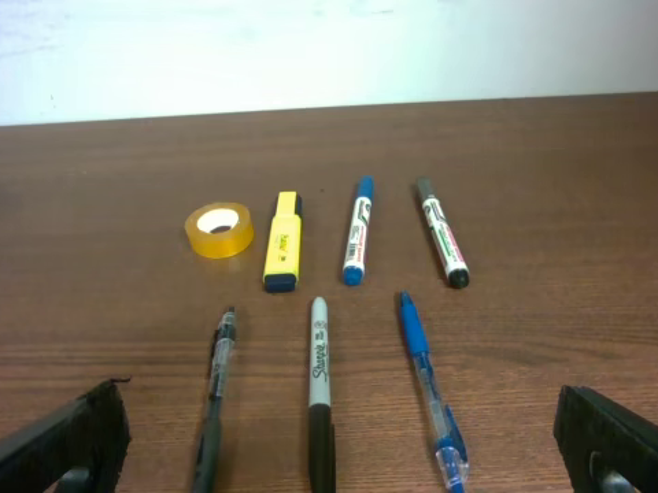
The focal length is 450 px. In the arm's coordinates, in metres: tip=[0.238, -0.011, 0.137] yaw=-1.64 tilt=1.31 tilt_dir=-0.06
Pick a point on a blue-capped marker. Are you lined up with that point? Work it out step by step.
Blue-capped marker: pixel (357, 241)
Going straight down, the gripper lands: below the image
Offset right in the image ≈ 0.004 m
Offset up in the image ≈ 0.224 m
Image right, in the arm's axes = (cos(yaw), sin(yaw)) = (cos(-1.64), sin(-1.64)) = (-0.069, -0.998)
Image up, in the arm's axes = (-sin(yaw), cos(yaw)) = (0.998, -0.069)
Move = offset right × image right + offset up × image up = 0.004 × (-0.069, -0.998) + 0.224 × (0.998, -0.069) = (0.223, -0.019) m
New position = tip + move = (0.238, -0.011) + (0.223, -0.019) = (0.461, -0.030) m
Length of the move = √(0.223² + (-0.019)²) = 0.224 m
Lined up (within 0.02 m)? 0.224 ≥ 0.02, so no
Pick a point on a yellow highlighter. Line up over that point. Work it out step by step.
Yellow highlighter: pixel (284, 241)
Going straight down, the gripper lands: below the image
Offset right in the image ≈ -0.055 m
Offset up in the image ≈ 0.227 m
Image right, in the arm's axes = (cos(yaw), sin(yaw)) = (cos(-1.64), sin(-1.64)) = (-0.069, -0.998)
Image up, in the arm's axes = (-sin(yaw), cos(yaw)) = (0.998, -0.069)
Move = offset right × image right + offset up × image up = -0.055 × (-0.069, -0.998) + 0.227 × (0.998, -0.069) = (0.230, 0.039) m
New position = tip + move = (0.238, -0.011) + (0.230, 0.039) = (0.468, 0.028) m
Length of the move = √(0.230² + 0.039²) = 0.233 m
Lined up before the move (within 0.02 m)? 0.233 ≥ 0.02, so no
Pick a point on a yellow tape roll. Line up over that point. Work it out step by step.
Yellow tape roll: pixel (220, 232)
Going straight down, the gripper lands: below the image
Offset right in the image ≈ -0.114 m
Offset up in the image ≈ 0.251 m
Image right, in the arm's axes = (cos(yaw), sin(yaw)) = (cos(-1.64), sin(-1.64)) = (-0.069, -0.998)
Image up, in the arm's axes = (-sin(yaw), cos(yaw)) = (0.998, -0.069)
Move = offset right × image right + offset up × image up = -0.114 × (-0.069, -0.998) + 0.251 × (0.998, -0.069) = (0.258, 0.096) m
New position = tip + move = (0.238, -0.011) + (0.258, 0.096) = (0.496, 0.085) m
Length of the move = √(0.258² + 0.096²) = 0.275 m
Lined up before the move (within 0.02 m)? 0.275 ≥ 0.02, so no
